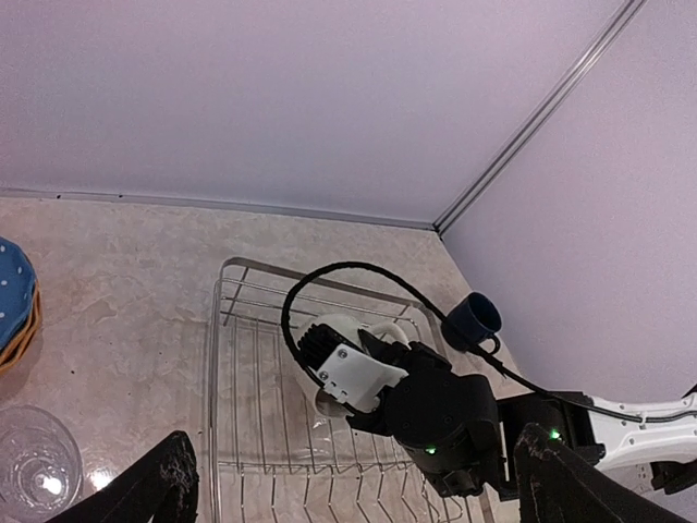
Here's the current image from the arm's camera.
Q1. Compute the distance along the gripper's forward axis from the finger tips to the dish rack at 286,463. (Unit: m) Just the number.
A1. 0.199

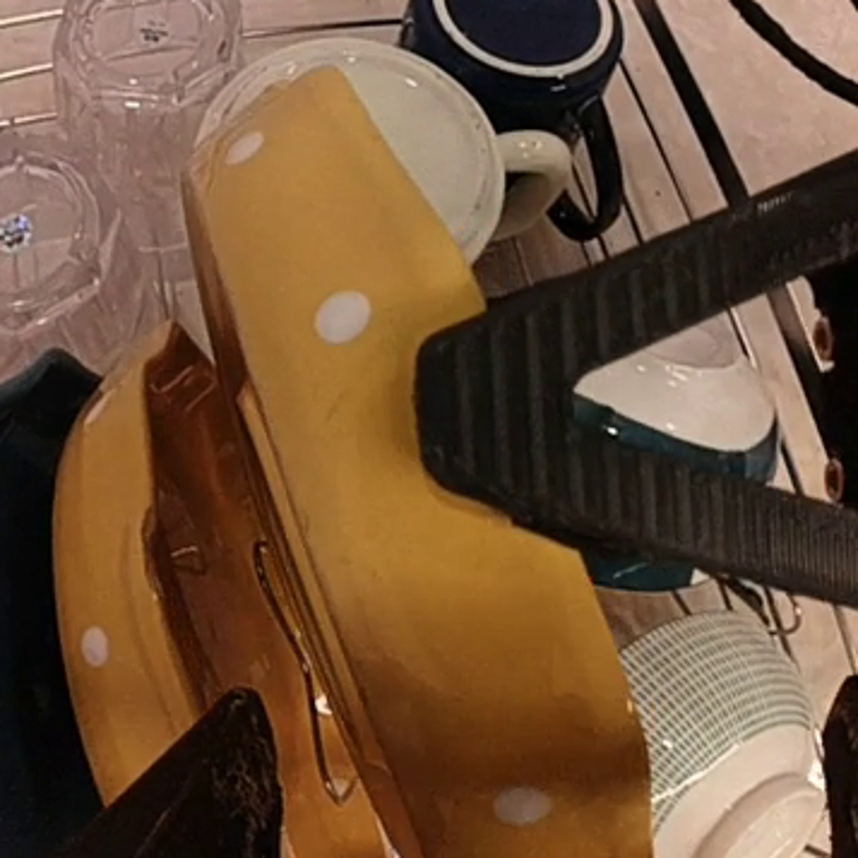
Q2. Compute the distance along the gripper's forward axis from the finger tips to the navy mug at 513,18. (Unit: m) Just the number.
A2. 0.253

